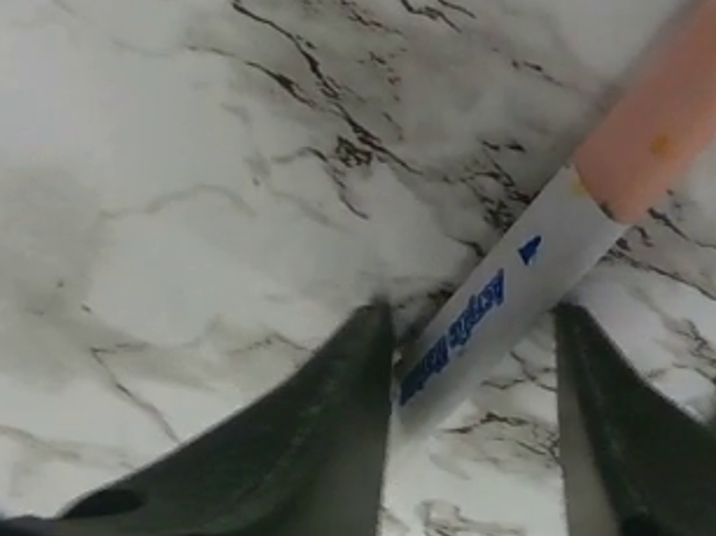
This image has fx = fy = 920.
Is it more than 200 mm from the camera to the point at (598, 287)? No
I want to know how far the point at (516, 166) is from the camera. 127 mm
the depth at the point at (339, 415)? 102 mm
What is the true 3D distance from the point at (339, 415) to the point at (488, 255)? 45 mm
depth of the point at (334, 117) 126 mm
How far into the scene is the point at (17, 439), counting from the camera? 192 mm
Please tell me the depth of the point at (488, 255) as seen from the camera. 137 mm
